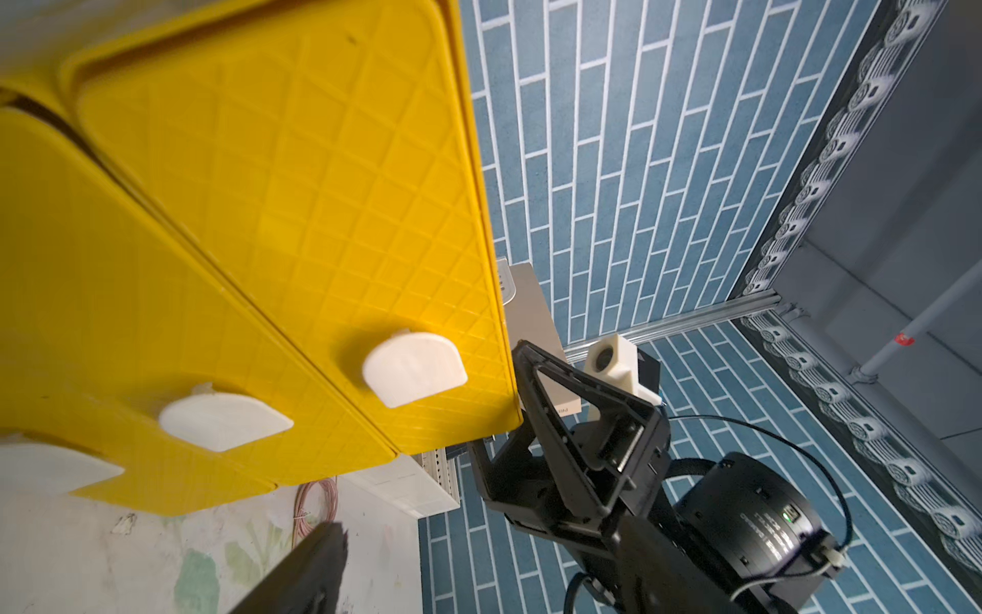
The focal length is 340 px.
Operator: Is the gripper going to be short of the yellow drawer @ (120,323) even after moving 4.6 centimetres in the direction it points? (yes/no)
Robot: No
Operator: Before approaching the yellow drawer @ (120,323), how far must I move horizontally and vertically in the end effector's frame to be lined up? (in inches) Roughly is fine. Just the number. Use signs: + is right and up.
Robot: (-4, 2)
